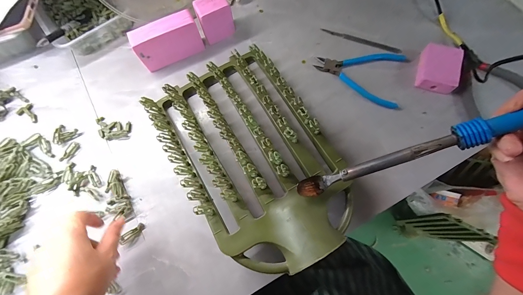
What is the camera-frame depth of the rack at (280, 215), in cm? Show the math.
Opposite edges: (207, 64), (316, 263)
Real size parallel to the image plane ≈ 32.8 cm
Size in pixels = √((316 - 207)² + (263 - 64)²) = 227 px
Focal length ≈ 250 px
Distance from the camera = focal length × real size / size in pixels = 250 × 32.8 / 227 = 36.1 cm
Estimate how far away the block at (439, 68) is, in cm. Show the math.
Opposite edges: (444, 45), (435, 92)
Real size parallel to the image plane ≈ 8.0 cm
Size in pixels = √((444 - 435)² + (92 - 45)²) = 48 px
Distance from the camera = focal length × real size / size in pixels = 250 × 8.0 / 48 = 41.7 cm
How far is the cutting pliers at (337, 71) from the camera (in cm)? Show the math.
Opposite edges: (316, 57), (399, 107)
Real size parallel to the image plane ≈ 16.8 cm
Size in pixels = √((399 - 316)² + (107 - 57)²) = 97 px
Distance from the camera = focal length × real size / size in pixels = 250 × 16.8 / 97 = 43.3 cm
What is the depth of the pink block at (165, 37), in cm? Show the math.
Opposite edges: (135, 53), (197, 27)
Real size parallel to the image plane ≈ 11.8 cm
Size in pixels = √((197 - 135)² + (53 - 27)²) = 67 px
Distance from the camera = focal length × real size / size in pixels = 250 × 11.8 / 67 = 44.0 cm
